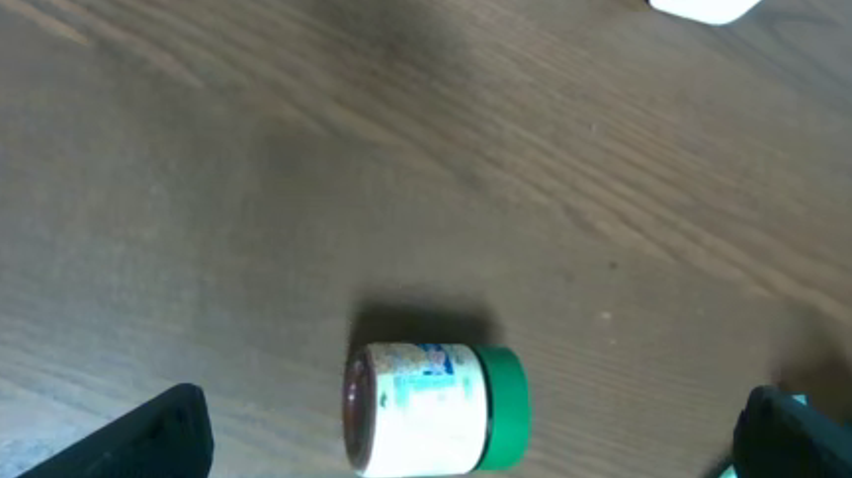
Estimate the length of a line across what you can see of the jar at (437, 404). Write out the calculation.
True size ≈ 6.5 cm
Edges: (437, 344), (437, 477)
Apparent size = 477 − 344 = 133 px
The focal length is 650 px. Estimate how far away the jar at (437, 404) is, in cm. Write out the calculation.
Distance = focal length × true size ÷ apparent size = 650 × 6.5 ÷ 133 = 31.8 cm
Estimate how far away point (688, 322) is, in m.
0.469
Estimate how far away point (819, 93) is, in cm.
58.0
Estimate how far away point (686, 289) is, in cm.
47.4
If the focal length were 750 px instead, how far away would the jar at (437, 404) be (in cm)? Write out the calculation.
Distance = focal length × true size ÷ apparent size = 750 × 6.5 ÷ 133 = 36.7 cm
